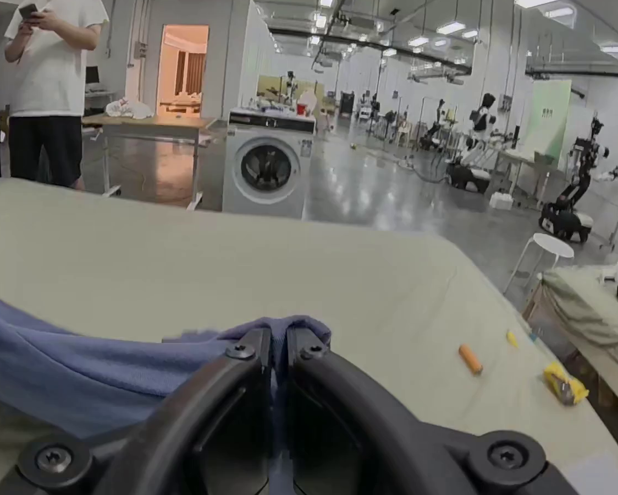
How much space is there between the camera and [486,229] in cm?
297.4

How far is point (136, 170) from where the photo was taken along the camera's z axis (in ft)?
10.115

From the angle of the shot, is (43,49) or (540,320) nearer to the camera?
(43,49)

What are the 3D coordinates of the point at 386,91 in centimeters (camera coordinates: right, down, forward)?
(193.3, -369.9, 674.8)

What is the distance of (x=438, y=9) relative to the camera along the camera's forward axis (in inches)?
230.06

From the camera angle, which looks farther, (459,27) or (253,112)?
(459,27)

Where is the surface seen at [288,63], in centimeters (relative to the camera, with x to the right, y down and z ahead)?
(-44.6, -444.7, 666.0)

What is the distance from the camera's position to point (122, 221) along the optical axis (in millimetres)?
861

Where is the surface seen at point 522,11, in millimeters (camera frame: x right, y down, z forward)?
(4876, -4841, 4438)

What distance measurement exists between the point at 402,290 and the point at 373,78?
7.296 m

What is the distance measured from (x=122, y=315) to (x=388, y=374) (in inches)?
20.03

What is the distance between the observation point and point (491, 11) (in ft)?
15.134

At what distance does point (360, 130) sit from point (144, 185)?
5532 millimetres

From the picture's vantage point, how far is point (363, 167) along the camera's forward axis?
4821mm

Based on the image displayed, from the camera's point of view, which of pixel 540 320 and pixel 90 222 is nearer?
pixel 90 222

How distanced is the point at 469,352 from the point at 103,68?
7.288 meters

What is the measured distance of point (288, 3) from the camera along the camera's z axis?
613.5 cm

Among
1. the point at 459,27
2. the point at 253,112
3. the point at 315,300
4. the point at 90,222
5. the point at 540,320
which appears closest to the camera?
the point at 315,300

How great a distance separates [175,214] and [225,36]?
6.260m

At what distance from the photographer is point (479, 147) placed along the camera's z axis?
4210 mm

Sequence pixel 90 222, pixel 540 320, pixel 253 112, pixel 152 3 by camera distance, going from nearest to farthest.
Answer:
pixel 90 222
pixel 540 320
pixel 253 112
pixel 152 3

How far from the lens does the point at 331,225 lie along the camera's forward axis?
1083 mm

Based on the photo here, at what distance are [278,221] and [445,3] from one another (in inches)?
325.68
